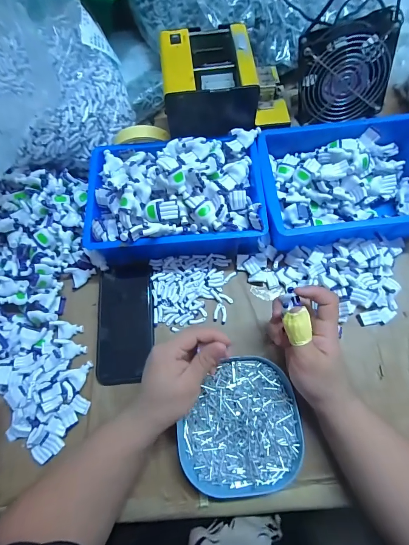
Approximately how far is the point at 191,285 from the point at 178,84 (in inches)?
10.49

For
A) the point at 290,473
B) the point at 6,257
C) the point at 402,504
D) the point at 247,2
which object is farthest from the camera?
the point at 247,2

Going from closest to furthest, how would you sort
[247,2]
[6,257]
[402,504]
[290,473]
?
[402,504]
[290,473]
[6,257]
[247,2]

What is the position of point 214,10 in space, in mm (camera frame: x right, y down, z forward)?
(15, -421, 464)

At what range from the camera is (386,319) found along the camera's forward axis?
0.39 m

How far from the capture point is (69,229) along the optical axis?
0.43 meters

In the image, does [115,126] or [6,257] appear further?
[115,126]

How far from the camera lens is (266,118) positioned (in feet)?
1.41

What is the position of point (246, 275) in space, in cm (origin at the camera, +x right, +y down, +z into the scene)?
(6.3, 0.4, 42.9)

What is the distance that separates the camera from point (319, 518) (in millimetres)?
324

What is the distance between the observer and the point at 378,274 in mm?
413

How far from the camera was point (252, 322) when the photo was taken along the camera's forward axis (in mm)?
407

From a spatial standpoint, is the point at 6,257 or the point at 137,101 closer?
the point at 6,257

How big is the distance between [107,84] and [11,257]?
310 millimetres

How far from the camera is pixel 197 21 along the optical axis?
47.8 cm

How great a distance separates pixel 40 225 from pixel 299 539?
1.693 ft

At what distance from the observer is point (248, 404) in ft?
1.15

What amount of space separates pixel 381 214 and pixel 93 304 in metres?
0.46

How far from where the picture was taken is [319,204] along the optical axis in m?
0.43

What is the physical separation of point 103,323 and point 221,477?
0.807 ft

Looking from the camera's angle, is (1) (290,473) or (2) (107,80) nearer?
(1) (290,473)

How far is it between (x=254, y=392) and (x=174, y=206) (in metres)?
0.26

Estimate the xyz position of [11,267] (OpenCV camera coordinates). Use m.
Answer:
(-0.282, -0.007, 0.421)
